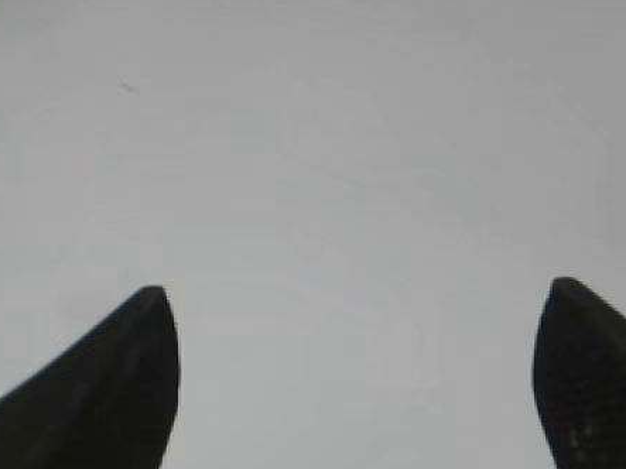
Operator: Distance of the point at <481, 411> from the lens? Roughly is fine.
Robot: 13 inches
Operator: From where the camera stands, is the point at <623, 343> or the point at <544, 233> closer?
Robot: the point at <623, 343>
Operator: need distance the point at <506, 84> to the point at <481, 411>
Roughly is fine.
Robot: 9 inches
Operator: camera to the point at <447, 284> distance pls
Roughly is fine.
Robot: 14 inches
Operator: Find the real distance, not the image one, between the point at <623, 343> and the point at <266, 442>. Roughly is fine.
Robot: 10 inches
Operator: Which would the camera see as farther away: the point at <506, 84> or the point at <99, 346>?
Robot: the point at <506, 84>
Operator: What's the camera depth reading for the point at <266, 442>? Roughly is fine.
Robot: 12 inches
